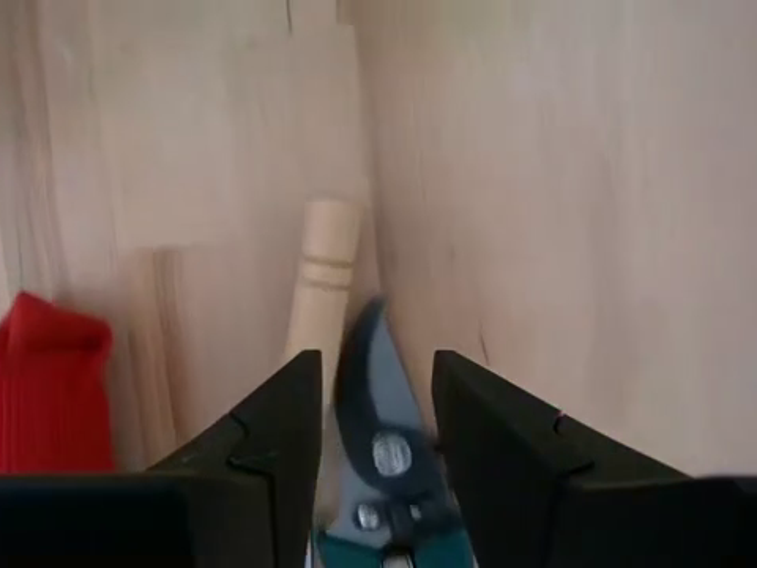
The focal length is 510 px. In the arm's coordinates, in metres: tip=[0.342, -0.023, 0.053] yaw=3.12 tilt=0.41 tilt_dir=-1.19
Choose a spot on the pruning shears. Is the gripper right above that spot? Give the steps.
Pruning shears: at (368, 387)
Where the gripper would land: (395, 351)
Offset right in the picture ≈ -0.009 m
Offset up in the picture ≈ -0.012 m
Picture right, in the arm's axes = (cos(yaw), sin(yaw)) = (cos(3.12), sin(3.12)) = (-1.000, 0.022)
Picture up, in the arm's axes = (-sin(yaw), cos(yaw)) = (-0.022, -1.000)
Move = offset right · picture right + offset up · picture up = -0.009 · (-1.000, 0.022) + (-0.012) · (-0.022, -1.000) = (0.009, 0.012) m
Goal = tip + move = (0.342, -0.023) + (0.009, 0.012) = (0.351, -0.011) m
Distance to move = √(0.009² + 0.012²) = 0.015 m
Lined up (within 0.02 m)? 0.015 < 0.02, so yes
